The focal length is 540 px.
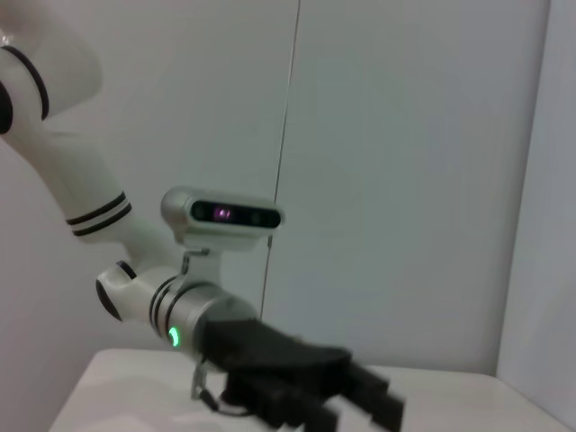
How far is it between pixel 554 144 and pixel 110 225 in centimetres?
58.9

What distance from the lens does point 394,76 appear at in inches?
30.41

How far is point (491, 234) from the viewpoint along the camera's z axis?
32.19 inches

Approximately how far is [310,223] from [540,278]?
1.056 ft

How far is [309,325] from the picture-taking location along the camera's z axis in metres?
0.79

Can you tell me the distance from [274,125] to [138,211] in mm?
218

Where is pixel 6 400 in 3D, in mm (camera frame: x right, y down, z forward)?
(-384, 245, 733)

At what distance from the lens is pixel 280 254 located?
0.77 m

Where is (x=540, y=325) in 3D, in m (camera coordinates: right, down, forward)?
(0.331, 0.145, 0.741)

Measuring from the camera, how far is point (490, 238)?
0.82 metres

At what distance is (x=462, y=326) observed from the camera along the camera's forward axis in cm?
82.4

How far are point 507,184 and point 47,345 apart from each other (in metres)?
0.69

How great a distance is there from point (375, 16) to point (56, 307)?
0.59m

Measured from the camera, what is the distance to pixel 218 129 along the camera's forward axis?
0.74 m

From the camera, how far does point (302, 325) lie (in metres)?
0.79

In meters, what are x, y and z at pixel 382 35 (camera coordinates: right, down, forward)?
(0.124, -0.254, 0.765)

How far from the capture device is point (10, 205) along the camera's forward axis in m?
0.71

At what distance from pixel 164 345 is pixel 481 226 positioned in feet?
1.61
